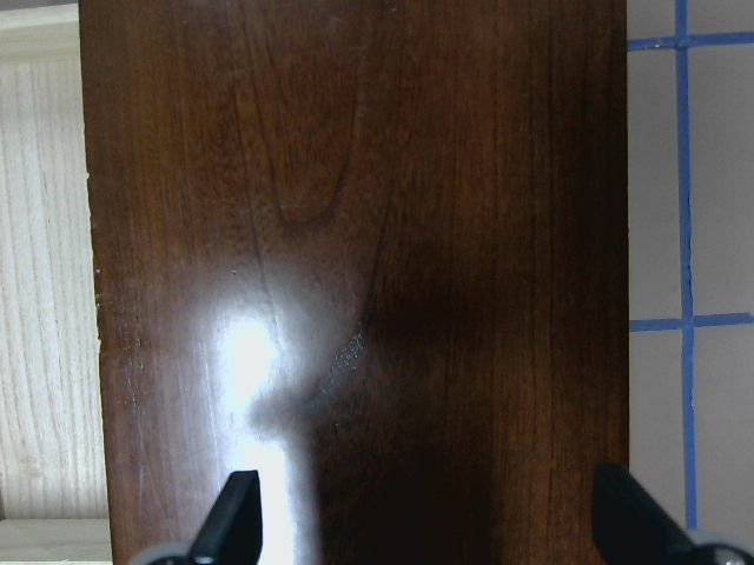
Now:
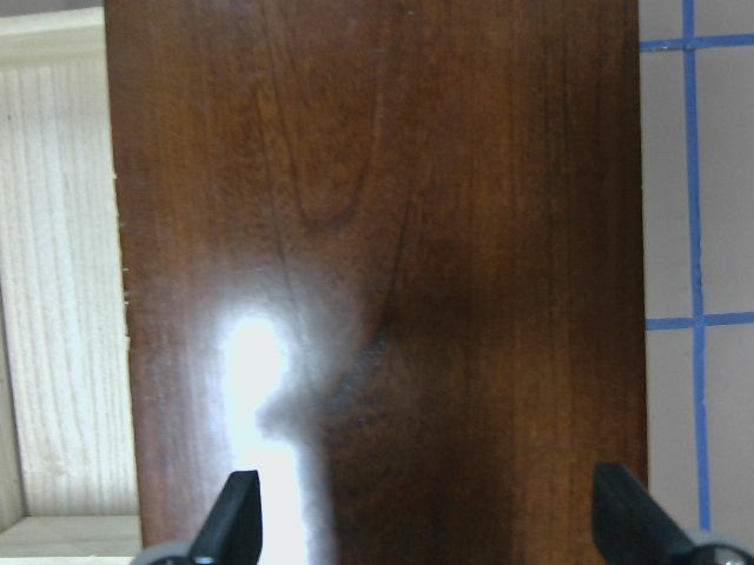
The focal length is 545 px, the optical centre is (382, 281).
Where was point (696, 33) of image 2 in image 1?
[689, 31]
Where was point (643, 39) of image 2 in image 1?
[633, 37]
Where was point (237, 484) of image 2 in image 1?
on the gripper
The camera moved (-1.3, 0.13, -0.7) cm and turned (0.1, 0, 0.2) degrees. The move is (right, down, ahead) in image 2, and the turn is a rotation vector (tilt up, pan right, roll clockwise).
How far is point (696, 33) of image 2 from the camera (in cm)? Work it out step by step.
Match in image 1: (689, 31)
Lens distortion: small
Without the rotation = (689, 31) rotated by (-0.1, 0, -0.2) degrees = (688, 31)
Disparity in x = 688 - 696 = -8 px, too small to triangulate
Depth by eye ≈ 47.8 cm
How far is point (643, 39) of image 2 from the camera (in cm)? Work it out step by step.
Match in image 1: (633, 37)
Lens distortion: small
Without the rotation = (633, 37) rotated by (-0.1, 0, -0.2) degrees = (632, 37)
Disparity in x = 632 - 643 = -11 px
Pixels from centre = 632 - 382 = 250 px
Depth = (focal length · move right - pixels from centre · move ahead) / disparity = (545 · (-1.3) - 250 · (-0.7)) / (-11) = (-708.5 - (-175)) / (-11) = -533.5 / (-11) = 48.5 cm
